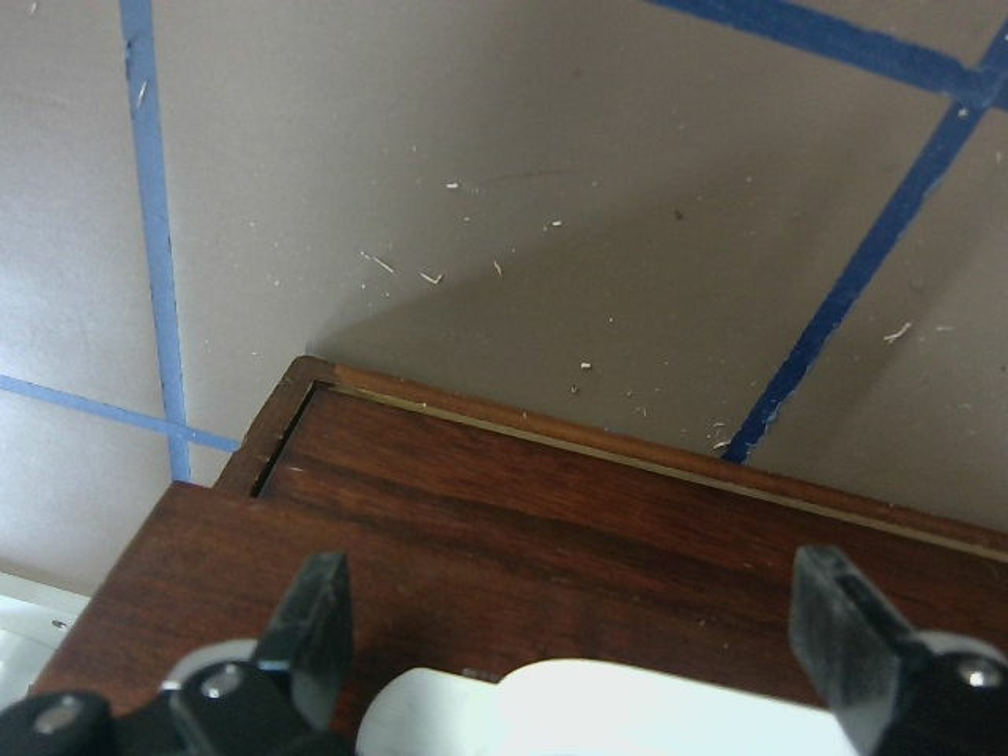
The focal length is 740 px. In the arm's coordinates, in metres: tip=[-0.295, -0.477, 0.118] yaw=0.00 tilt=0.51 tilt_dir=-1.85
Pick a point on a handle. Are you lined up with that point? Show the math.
Handle: pixel (599, 709)
Spot straight below the gripper: (608, 262)
Offset right in the picture ≈ 0.010 m
Offset up in the picture ≈ -0.058 m
Picture right, in the arm's axes = (cos(yaw), sin(yaw)) = (cos(0.00), sin(0.00)) = (1.000, 0.000)
Picture up, in the arm's axes = (-sin(yaw), cos(yaw)) = (0.000, 1.000)
Move = offset right × picture right + offset up × picture up = 0.010 × (1.000, 0.000) + (-0.058) × (0.000, 1.000) = (0.010, -0.058) m
Target = tip + move = (-0.295, -0.477) + (0.010, -0.058) = (-0.285, -0.535) m
Length of the move = √(0.010² + (-0.058)²) = 0.059 m
Lined up (within 0.02 m)? 0.059 ≥ 0.02, so no
